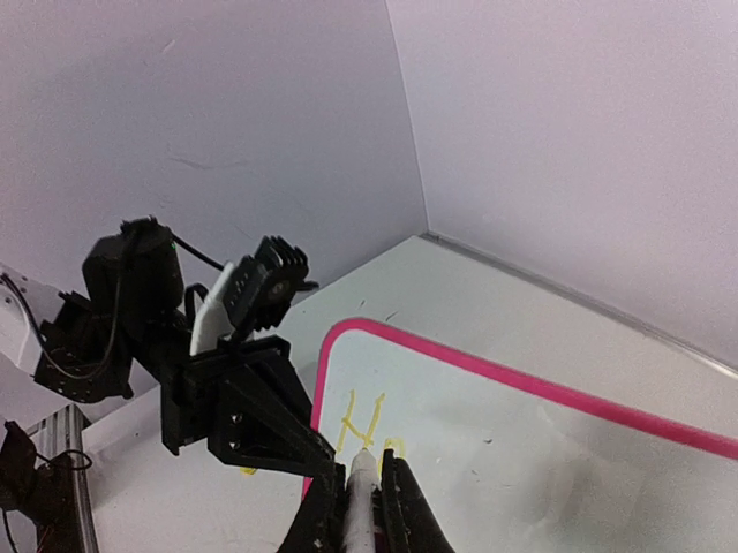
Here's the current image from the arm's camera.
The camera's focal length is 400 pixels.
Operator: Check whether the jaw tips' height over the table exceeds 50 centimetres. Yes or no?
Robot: No
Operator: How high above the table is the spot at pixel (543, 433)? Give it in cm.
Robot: About 24.3 centimetres
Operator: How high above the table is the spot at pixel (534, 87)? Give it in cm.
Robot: About 28.6 centimetres
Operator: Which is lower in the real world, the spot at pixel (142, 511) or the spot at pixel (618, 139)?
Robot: The spot at pixel (142, 511)
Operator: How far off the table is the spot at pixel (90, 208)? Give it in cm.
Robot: About 28.5 centimetres
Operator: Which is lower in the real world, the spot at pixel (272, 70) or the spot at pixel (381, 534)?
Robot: The spot at pixel (381, 534)
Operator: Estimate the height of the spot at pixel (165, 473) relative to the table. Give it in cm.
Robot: About 0.0 centimetres
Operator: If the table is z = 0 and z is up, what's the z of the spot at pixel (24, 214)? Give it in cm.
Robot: About 32.5 centimetres
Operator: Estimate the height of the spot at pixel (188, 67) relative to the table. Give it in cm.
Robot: About 41.2 centimetres
